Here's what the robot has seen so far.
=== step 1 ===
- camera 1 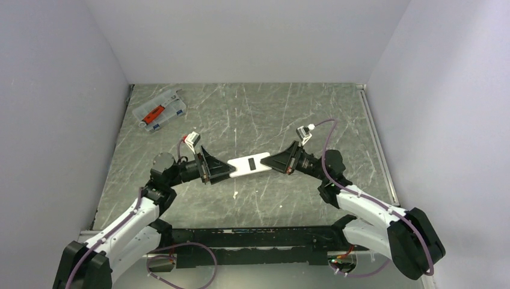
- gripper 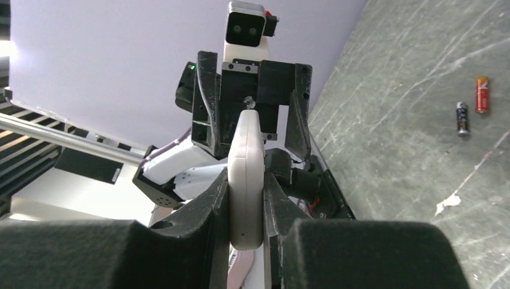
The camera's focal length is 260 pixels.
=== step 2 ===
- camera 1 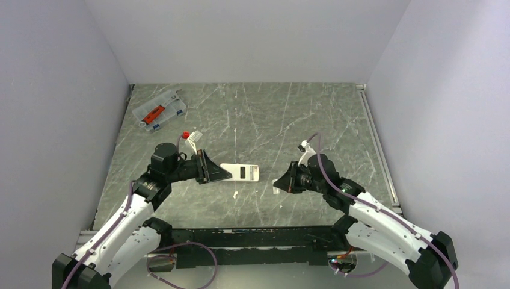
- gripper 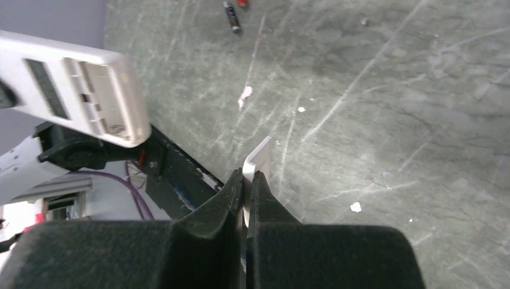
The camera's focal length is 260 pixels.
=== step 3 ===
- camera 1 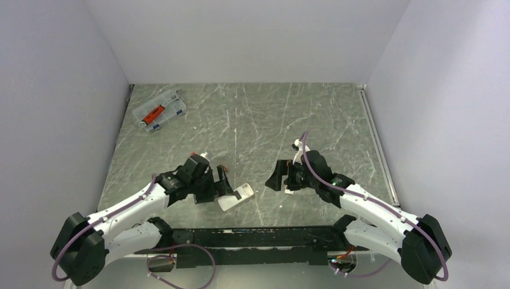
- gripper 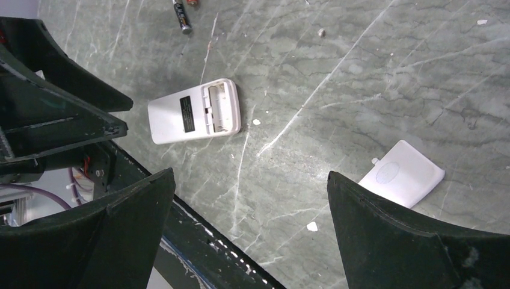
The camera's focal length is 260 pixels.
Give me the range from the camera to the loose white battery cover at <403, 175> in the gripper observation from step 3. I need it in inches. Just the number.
7.0
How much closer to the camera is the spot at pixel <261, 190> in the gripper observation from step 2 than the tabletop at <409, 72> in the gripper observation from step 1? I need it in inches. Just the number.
11.9
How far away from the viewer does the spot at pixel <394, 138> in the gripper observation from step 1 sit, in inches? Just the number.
15.7
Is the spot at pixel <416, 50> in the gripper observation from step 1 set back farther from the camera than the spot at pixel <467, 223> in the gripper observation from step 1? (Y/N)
Y
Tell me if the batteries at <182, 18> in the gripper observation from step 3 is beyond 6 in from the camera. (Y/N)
Y
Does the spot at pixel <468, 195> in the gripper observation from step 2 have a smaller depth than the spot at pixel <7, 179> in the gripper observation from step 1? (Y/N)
Y
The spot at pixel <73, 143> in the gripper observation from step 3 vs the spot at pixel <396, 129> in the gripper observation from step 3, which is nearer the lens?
spot at pixel <396, 129> in the gripper observation from step 3
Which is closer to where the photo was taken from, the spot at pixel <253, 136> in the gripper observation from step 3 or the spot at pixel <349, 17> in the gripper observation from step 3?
spot at pixel <349, 17> in the gripper observation from step 3
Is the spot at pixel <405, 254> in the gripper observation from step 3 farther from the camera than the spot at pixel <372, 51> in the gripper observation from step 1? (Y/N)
N
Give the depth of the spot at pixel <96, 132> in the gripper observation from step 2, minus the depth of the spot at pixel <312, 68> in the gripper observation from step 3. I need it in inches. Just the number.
-2.1
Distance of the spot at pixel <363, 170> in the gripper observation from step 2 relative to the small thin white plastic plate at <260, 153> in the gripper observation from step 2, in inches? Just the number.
4.9
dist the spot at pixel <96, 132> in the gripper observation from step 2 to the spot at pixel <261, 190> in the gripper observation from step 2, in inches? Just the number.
4.5
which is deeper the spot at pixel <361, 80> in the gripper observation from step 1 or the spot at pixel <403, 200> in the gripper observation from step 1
spot at pixel <361, 80> in the gripper observation from step 1
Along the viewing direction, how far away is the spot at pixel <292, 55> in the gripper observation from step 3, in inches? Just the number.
8.7
